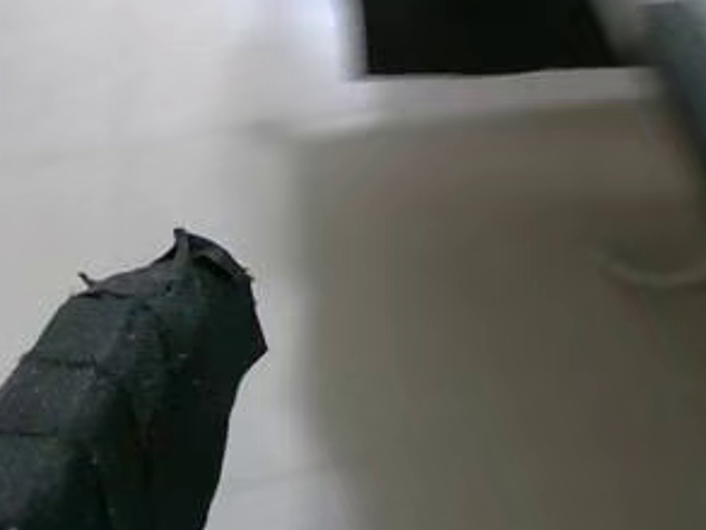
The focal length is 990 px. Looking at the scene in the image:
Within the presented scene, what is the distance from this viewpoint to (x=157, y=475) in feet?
0.27

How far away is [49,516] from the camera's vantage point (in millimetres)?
67

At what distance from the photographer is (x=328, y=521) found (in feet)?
3.07

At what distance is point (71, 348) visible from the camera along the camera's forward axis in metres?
0.08

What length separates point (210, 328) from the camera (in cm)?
9.2

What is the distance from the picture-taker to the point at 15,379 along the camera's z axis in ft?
0.26

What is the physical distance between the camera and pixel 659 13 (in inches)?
11.92

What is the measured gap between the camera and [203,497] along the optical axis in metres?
0.09

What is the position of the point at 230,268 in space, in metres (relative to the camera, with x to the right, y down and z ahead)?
(-0.012, 0.000, 0.098)

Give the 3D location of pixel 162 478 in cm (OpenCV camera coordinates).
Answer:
(-1.5, 1.7, 8.3)

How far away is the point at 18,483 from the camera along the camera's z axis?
2.65 inches
